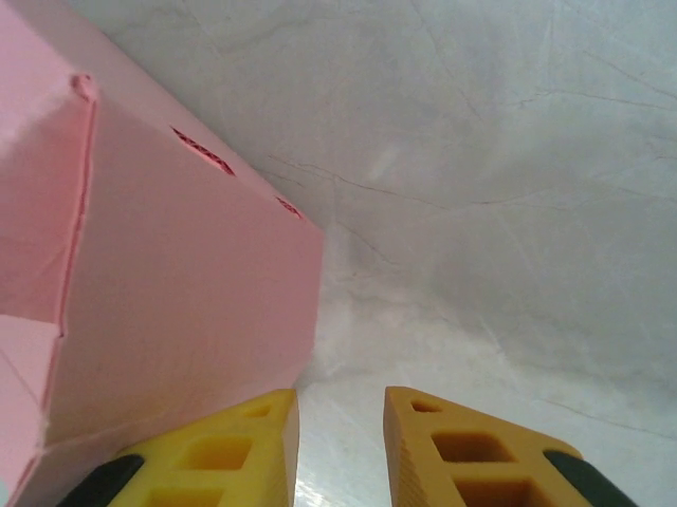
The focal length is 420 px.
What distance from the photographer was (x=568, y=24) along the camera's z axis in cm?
14.2

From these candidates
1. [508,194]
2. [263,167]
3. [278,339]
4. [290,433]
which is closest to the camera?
[290,433]

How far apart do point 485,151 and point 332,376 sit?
0.329 feet

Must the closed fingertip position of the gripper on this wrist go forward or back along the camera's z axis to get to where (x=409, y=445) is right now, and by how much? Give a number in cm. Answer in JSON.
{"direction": "back", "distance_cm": 2.7}

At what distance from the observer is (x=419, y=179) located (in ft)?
0.502

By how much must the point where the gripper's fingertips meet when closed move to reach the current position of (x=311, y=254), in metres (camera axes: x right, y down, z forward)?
(-0.009, -0.035, 0.054)

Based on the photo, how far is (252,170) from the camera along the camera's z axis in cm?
15.5

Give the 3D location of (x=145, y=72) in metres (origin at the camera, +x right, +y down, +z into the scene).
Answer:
(-0.083, -0.081, 0.183)

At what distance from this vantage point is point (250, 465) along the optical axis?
0.061 m

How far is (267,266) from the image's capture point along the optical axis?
11.0cm

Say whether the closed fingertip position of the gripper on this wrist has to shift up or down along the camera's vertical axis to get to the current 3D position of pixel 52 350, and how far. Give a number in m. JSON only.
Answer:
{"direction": "up", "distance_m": 0.023}

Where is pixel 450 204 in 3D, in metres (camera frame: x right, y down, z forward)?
(0.042, -0.018, 0.150)

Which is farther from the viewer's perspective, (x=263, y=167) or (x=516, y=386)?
(x=263, y=167)

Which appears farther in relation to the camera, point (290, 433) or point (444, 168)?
point (444, 168)

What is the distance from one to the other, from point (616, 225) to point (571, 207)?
0.015 meters

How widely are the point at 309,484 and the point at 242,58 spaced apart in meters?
0.174

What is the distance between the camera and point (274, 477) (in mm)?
65

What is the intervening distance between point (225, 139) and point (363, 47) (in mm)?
66

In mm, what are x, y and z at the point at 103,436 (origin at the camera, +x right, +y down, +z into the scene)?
(-35, 28, 63)

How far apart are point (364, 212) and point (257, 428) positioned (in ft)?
0.330

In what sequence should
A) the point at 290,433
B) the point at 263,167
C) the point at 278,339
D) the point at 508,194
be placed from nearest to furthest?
the point at 290,433, the point at 278,339, the point at 508,194, the point at 263,167

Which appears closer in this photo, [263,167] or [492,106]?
[492,106]

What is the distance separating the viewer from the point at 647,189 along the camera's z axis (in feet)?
0.443

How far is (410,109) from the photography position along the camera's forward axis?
15.5 cm

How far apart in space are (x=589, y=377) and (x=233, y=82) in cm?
17.4

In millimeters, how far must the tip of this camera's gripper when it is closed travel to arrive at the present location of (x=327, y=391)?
69

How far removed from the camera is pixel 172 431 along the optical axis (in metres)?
0.072
